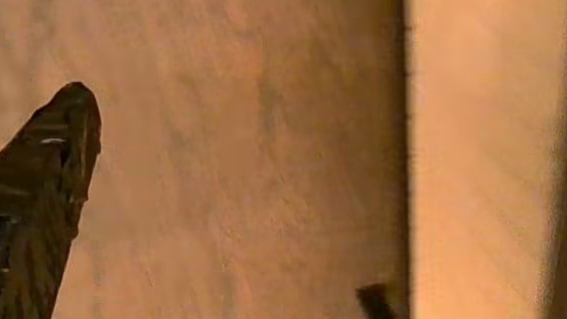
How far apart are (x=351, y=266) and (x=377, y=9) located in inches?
7.61

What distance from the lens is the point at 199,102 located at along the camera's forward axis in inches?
15.18

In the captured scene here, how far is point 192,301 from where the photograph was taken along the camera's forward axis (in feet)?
1.507

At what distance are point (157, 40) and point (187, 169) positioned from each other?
86 millimetres

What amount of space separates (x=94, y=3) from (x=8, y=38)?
0.049 meters

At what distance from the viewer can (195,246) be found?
437mm

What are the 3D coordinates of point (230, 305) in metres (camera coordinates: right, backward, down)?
(-0.039, -0.469, 0.106)

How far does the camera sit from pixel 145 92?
1.230ft

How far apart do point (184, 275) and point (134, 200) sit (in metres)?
0.071

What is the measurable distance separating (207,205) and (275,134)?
0.066 m

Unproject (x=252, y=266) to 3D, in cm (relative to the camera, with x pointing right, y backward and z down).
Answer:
(-2.2, -45.5, 7.5)

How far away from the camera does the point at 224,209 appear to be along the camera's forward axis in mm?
427

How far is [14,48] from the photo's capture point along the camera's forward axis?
13.66 inches

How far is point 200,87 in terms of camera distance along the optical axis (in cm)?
38.1

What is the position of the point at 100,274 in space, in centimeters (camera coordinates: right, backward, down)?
(-12.2, -42.9, 7.6)

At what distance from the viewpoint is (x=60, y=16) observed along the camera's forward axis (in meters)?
0.343

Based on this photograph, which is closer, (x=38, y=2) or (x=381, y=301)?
(x=38, y=2)

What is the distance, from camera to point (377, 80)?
0.405 meters

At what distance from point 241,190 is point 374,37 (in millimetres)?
129
